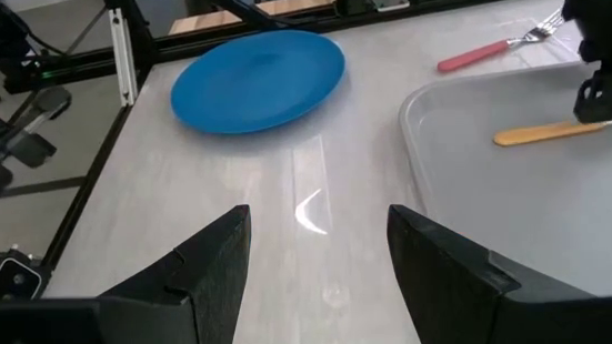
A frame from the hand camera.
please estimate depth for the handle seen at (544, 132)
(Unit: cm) It's about 36.2cm away.
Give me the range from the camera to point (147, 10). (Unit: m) Estimated at 0.591m.
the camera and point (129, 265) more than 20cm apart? Yes
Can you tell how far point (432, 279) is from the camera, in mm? That's 82mm.
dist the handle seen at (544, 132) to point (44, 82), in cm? Straight line: 77.3cm.
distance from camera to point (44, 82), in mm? 636mm or so.
